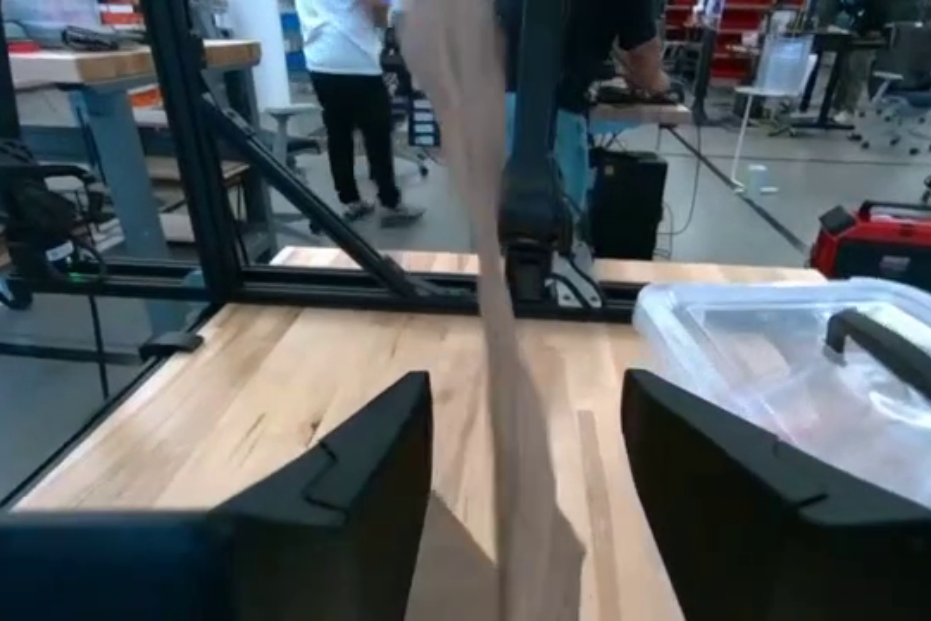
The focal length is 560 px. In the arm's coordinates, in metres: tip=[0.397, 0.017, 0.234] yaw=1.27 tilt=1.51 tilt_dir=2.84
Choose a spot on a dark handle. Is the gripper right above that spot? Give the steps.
Dark handle: pixel (881, 342)
Spot straight below the gripper: below the image
Error right in the image ~ 0.179 m
Error up in the image ~ 0.134 m
Image right, in the arm's axes = (cos(yaw), sin(yaw)) = (cos(1.27), sin(1.27)) = (0.296, 0.955)
Image up, in the arm's axes = (-sin(yaw), cos(yaw)) = (-0.955, 0.296)
Move = error right * image right + error up * image up = 0.179 * (0.296, 0.955) + 0.134 * (-0.955, 0.296) = (-0.075, 0.211) m
Goal = tip + move = (0.397, 0.017) + (-0.075, 0.211) = (0.322, 0.228) m
Distance to move = sqrt((-0.075)**2 + 0.211**2) = 0.224 m
Lined up (within 0.02 m)? 0.224 >= 0.02, so no
